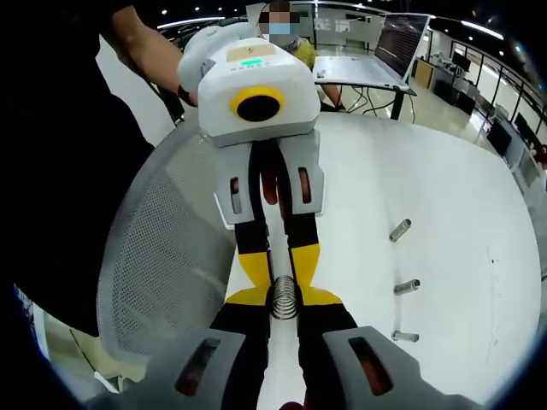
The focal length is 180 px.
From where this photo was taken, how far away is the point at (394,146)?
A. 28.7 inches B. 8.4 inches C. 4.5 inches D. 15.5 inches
D. 15.5 inches
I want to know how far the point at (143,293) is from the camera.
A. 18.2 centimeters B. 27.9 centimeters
A. 18.2 centimeters
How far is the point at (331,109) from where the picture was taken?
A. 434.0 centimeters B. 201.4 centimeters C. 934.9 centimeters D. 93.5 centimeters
D. 93.5 centimeters
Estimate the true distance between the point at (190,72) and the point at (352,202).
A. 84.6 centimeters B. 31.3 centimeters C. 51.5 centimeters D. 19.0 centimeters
B. 31.3 centimeters
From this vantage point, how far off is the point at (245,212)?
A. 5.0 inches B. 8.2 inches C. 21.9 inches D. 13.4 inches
A. 5.0 inches
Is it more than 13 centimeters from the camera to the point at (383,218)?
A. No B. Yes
B. Yes
